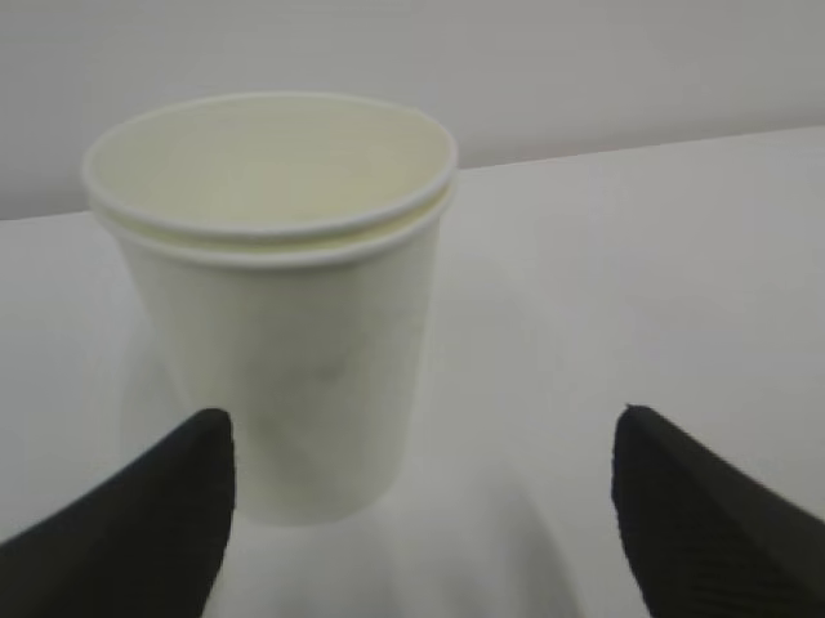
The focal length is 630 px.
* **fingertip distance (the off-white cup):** 5.0cm
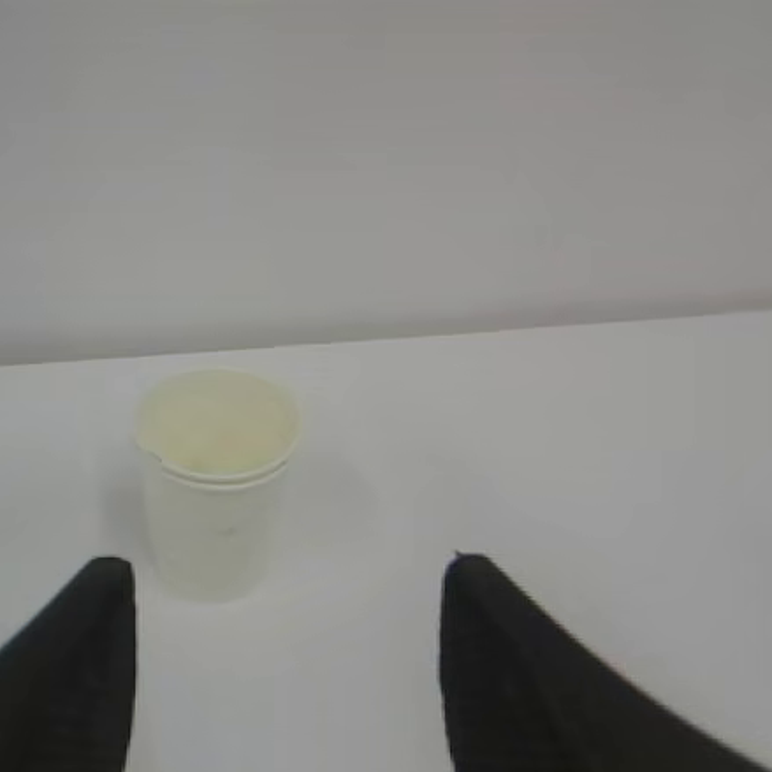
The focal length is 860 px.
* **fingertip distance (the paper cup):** 27.5cm
